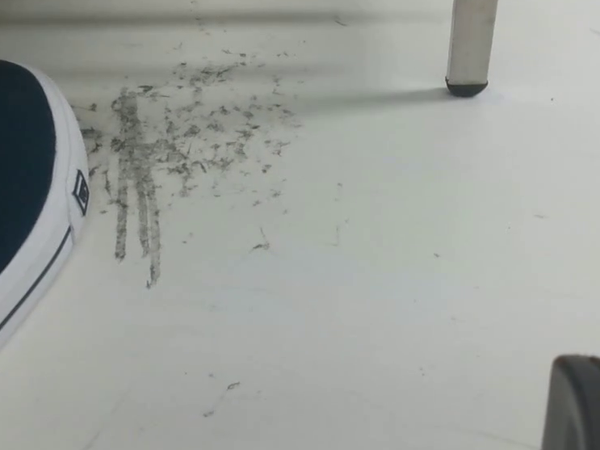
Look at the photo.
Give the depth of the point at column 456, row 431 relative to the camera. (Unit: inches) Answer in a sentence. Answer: I'd say 9.6 in.
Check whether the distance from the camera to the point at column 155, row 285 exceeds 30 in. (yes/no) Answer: no
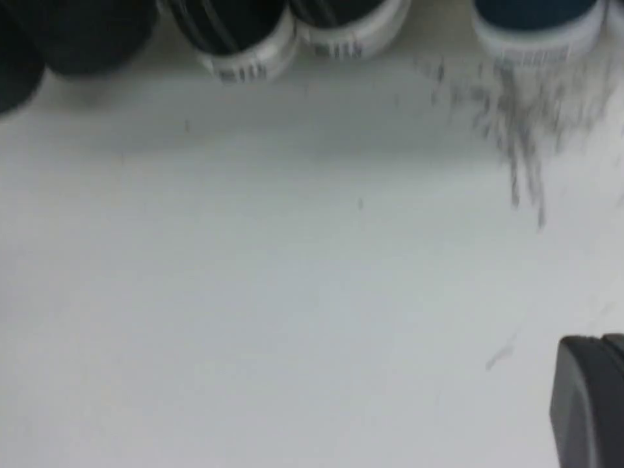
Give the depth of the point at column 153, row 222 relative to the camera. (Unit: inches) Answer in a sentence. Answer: I'd say 18.7 in.
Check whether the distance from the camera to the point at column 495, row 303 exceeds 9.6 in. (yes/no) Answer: yes
